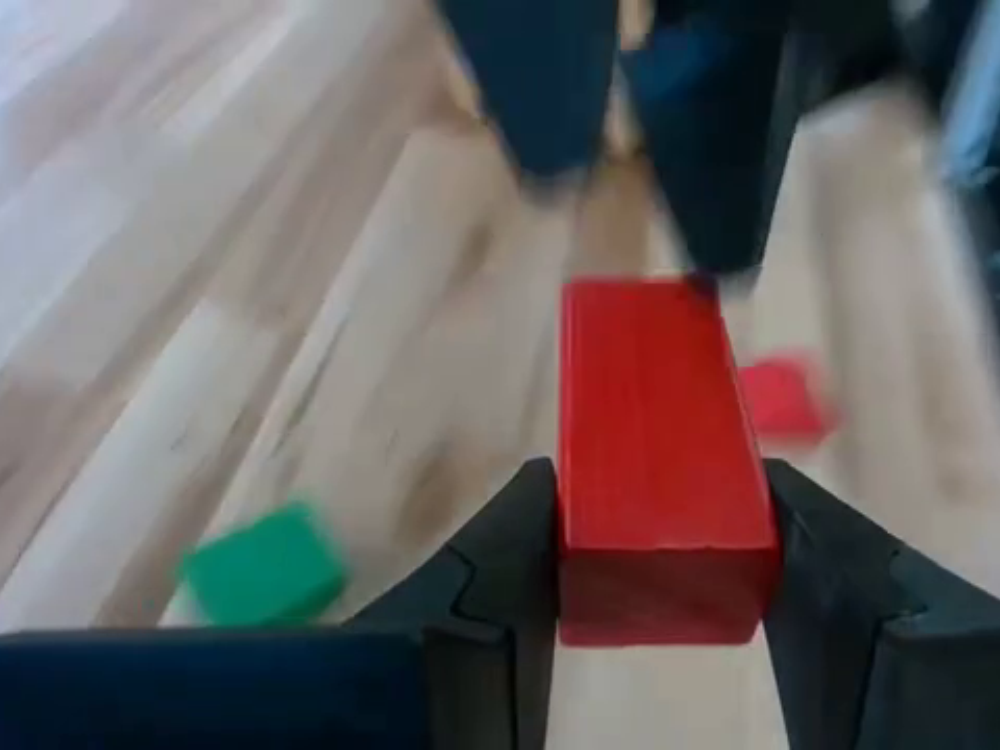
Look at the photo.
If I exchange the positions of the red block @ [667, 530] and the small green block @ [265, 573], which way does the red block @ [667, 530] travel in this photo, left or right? Left.
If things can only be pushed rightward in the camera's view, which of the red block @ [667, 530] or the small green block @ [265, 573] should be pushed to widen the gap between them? The red block.
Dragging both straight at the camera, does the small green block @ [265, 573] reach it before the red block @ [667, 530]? No.
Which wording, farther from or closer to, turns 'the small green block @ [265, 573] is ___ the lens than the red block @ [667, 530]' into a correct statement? Farther from.
